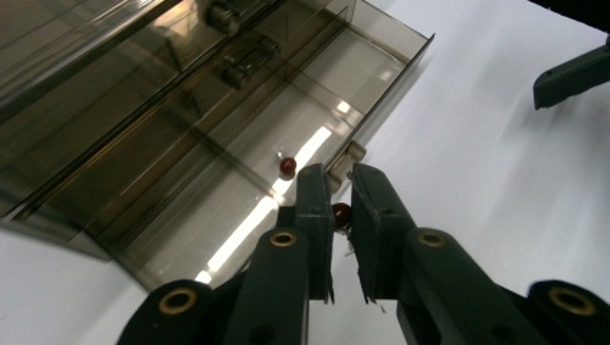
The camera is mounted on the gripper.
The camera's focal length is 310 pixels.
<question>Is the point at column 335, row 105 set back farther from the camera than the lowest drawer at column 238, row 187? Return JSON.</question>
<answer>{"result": true}</answer>
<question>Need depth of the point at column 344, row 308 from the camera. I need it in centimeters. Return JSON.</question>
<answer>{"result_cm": 16.2}</answer>
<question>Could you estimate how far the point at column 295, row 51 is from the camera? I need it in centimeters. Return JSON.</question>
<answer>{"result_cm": 20.2}</answer>
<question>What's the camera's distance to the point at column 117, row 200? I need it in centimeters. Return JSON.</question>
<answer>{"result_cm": 14.2}</answer>
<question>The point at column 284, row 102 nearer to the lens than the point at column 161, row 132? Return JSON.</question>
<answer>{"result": false}</answer>
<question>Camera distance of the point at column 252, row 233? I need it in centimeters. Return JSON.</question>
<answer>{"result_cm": 17.3}</answer>
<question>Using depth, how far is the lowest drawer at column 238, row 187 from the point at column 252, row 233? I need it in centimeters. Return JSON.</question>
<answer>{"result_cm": 2.9}</answer>
